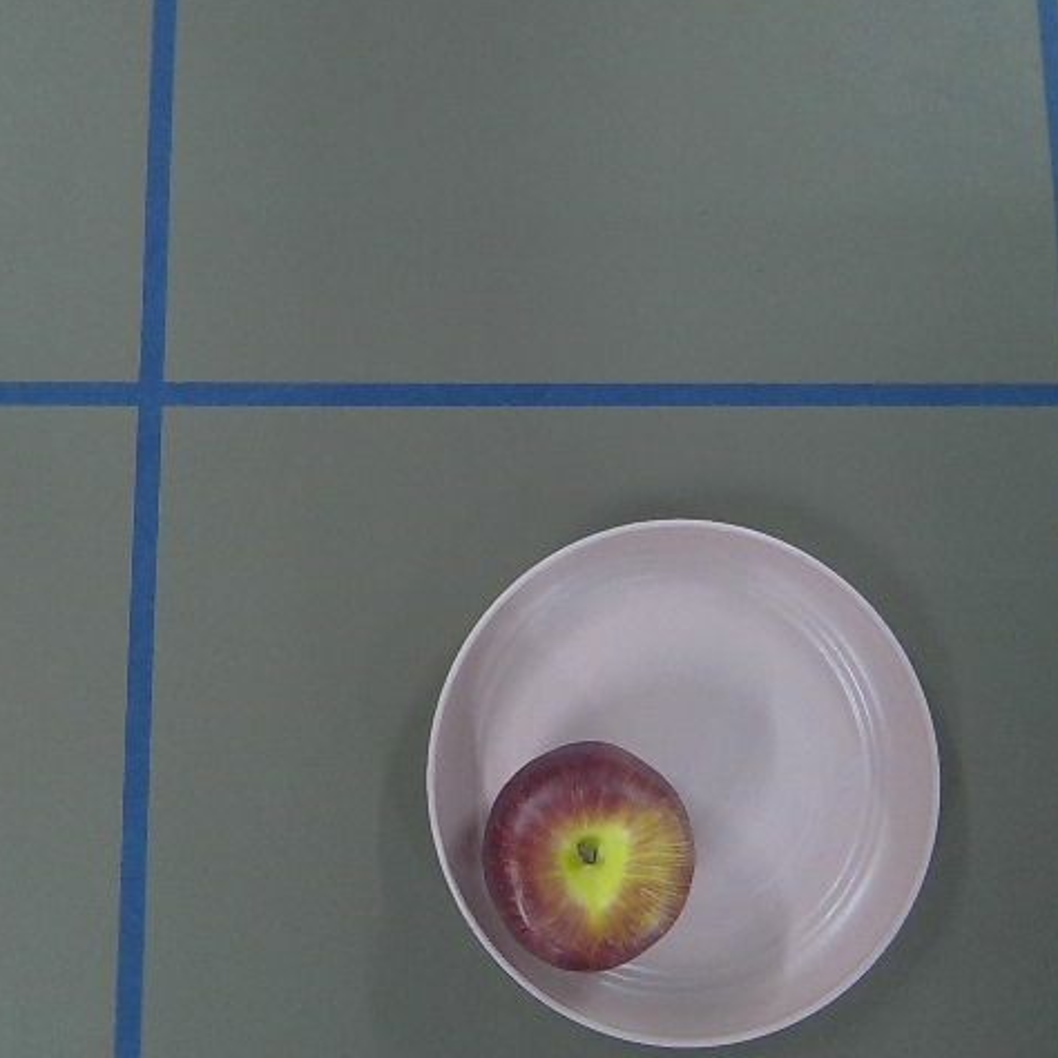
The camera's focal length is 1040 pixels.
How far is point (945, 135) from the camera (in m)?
0.47
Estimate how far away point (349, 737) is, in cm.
42.5
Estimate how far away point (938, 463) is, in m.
0.45
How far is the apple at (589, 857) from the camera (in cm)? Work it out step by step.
Physical span ≈ 7.3 cm
Opposite edges: (540, 758), (638, 954)
Span in pixels = sqrt((638 - 540)^2 + (954 - 758)^2) = 219 px
Depth = focal length * physical span / span in pixels = 1040 * 7.3 / 219 = 34.7 cm
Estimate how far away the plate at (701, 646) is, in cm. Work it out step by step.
Physical span ≈ 20.1 cm
Opposite edges: (427, 783), (938, 783)
Span in pixels = 938 - 427 = 511 px
Depth = focal length * physical span / span in pixels = 1040 * 20.1 / 511 = 40.9 cm
